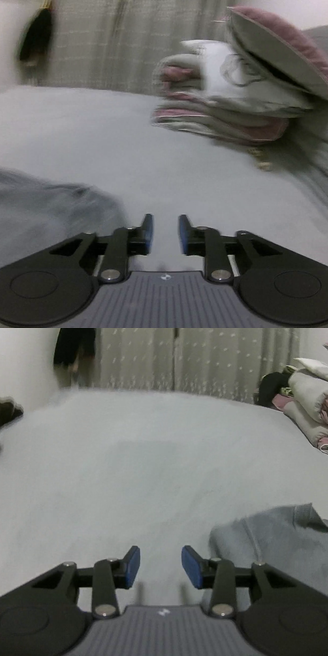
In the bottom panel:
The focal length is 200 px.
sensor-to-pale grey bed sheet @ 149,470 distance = 14.4 inches
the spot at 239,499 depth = 12.2 inches
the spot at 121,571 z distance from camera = 3.7 inches
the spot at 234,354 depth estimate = 64.5 inches
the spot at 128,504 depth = 11.3 inches
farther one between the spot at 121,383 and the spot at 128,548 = The spot at 121,383
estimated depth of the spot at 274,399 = 51.8 inches
